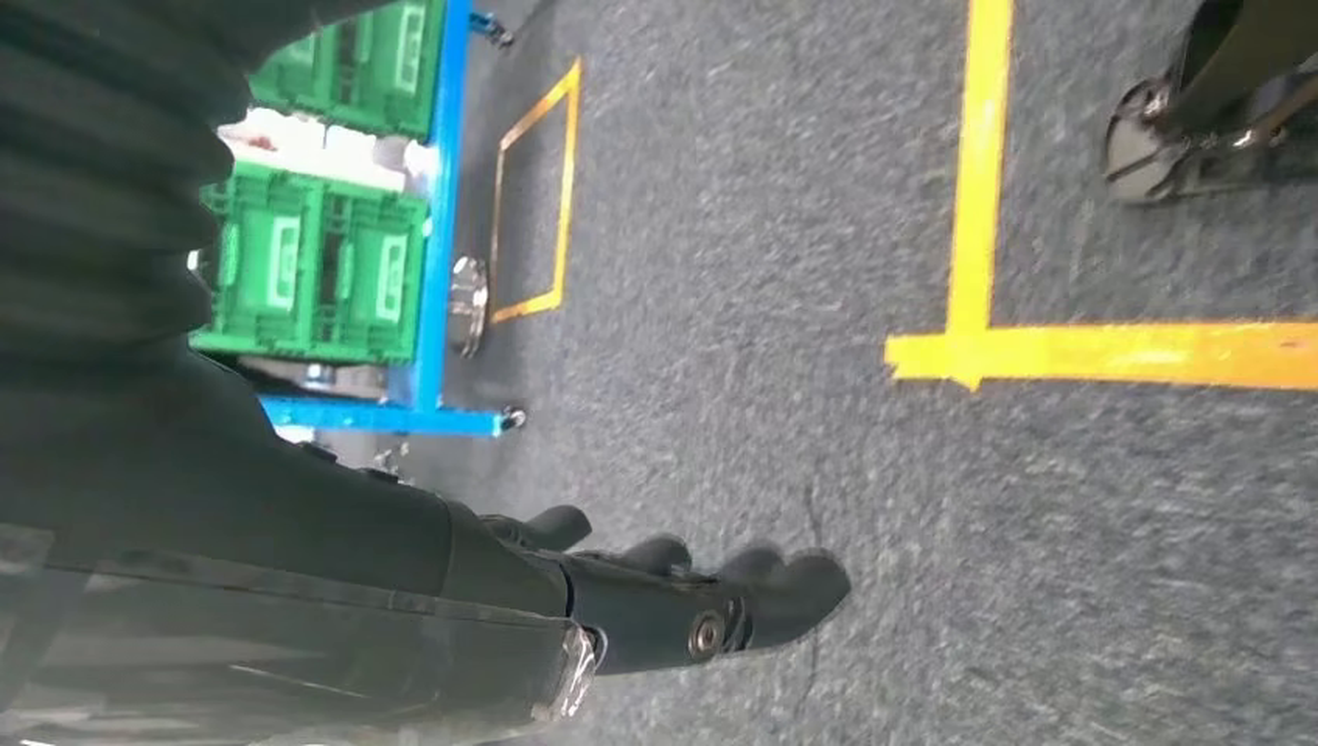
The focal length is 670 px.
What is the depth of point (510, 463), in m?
1.137
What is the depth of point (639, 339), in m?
0.802
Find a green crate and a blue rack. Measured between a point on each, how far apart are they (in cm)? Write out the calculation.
Green crate: at (258, 271), depth ≈ 98.1 cm
Blue rack: at (418, 400), depth ≈ 110.2 cm
Gap in the image plane ≈ 27.5 cm
Depth gap = 110.2 - 98.1 = 12.1 cm
Distance = sqrt(gap in the image plane^2 + depth gap^2) = sqrt(27.5^2 + 12.1^2) = 30.0 cm
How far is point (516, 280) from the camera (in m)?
1.179
